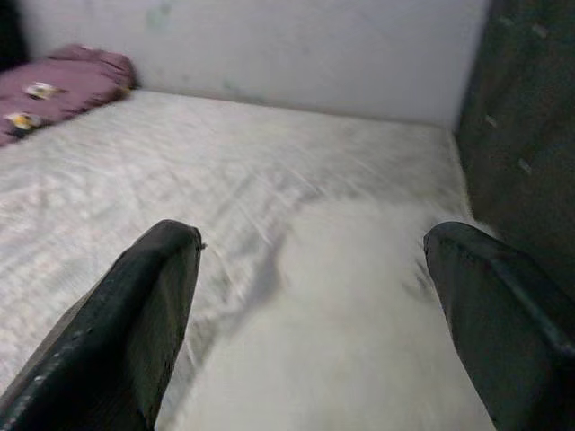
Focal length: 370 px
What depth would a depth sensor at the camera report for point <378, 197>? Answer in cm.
The distance from the camera to point <378, 197> is 80.4 cm.
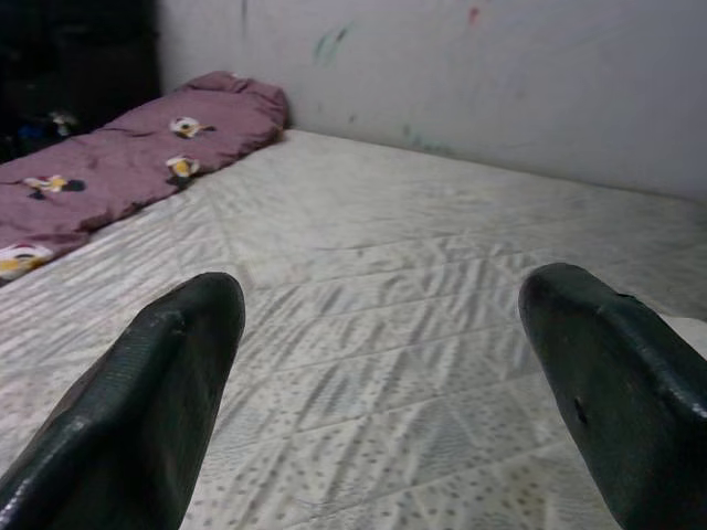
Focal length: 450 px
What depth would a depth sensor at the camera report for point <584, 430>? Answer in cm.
The distance from the camera to point <584, 430> is 7.9 cm.
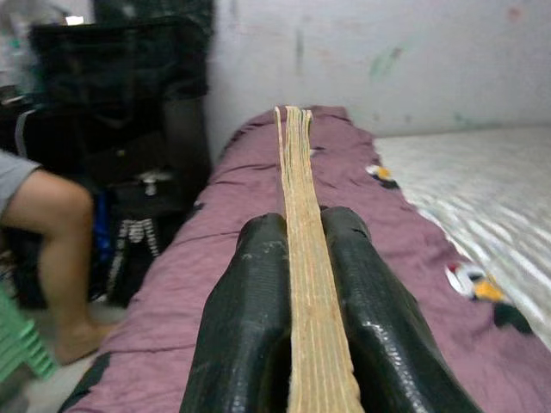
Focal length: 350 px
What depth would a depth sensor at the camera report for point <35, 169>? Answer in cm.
The distance from the camera to point <35, 169> is 80.0 cm.
